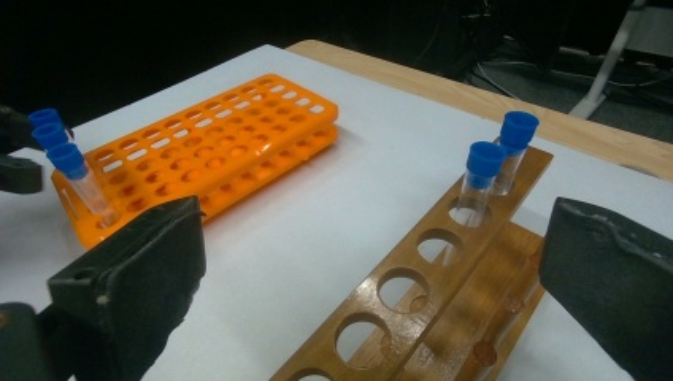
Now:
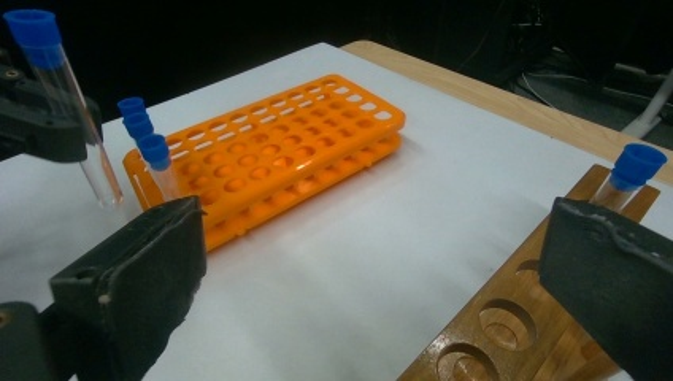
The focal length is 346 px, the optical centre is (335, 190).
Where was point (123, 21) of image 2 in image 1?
[61, 36]
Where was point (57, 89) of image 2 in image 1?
moved
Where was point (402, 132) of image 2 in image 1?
[340, 124]
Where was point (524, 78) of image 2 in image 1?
[480, 67]
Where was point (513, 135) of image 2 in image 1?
[447, 119]
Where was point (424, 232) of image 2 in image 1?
[361, 218]
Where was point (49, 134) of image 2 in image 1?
moved
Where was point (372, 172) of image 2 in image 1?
[311, 165]
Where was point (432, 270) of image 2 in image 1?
[367, 253]
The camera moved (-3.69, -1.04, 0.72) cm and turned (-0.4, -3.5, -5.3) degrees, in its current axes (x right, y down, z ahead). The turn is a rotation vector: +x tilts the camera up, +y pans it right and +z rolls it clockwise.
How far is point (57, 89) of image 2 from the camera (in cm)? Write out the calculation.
In image 1: it moved, so can't triangulate
Estimated depth ≈ 15.8 cm
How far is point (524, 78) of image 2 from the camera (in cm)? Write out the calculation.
In image 1: (480, 67)
Lens distortion: small
Without the rotation = (480, 67) rotated by (0.4, 3.5, 5.3) degrees = (517, 76)
Shift in x = 517 − 524 = -7 px, too small to triangulate
Estimated depth ≈ 175.8 cm
